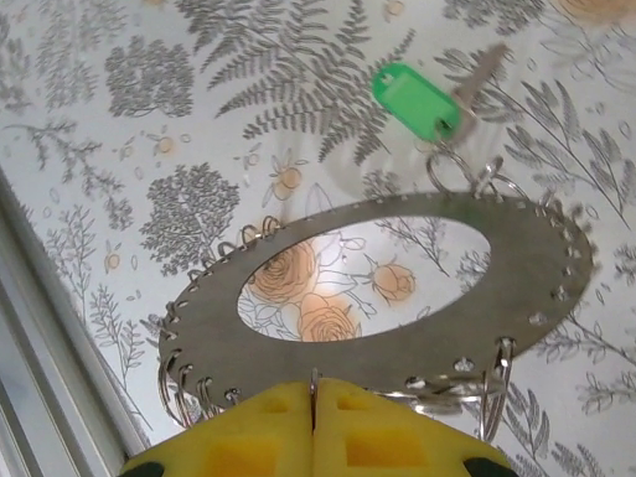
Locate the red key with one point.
not in this picture
